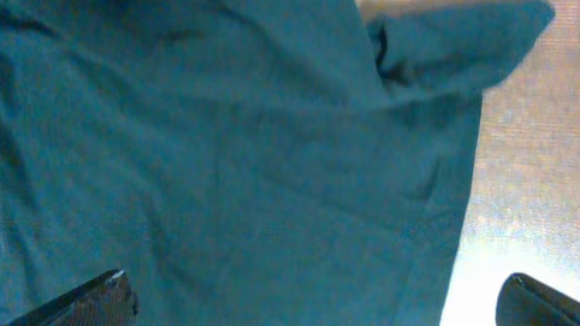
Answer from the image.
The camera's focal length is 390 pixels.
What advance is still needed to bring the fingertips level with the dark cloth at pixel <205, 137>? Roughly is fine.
about 0.21 metres
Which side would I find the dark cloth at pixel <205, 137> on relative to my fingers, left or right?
left
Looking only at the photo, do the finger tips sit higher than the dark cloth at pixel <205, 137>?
no
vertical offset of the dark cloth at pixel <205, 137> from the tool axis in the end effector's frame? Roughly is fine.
down by 0.05 metres
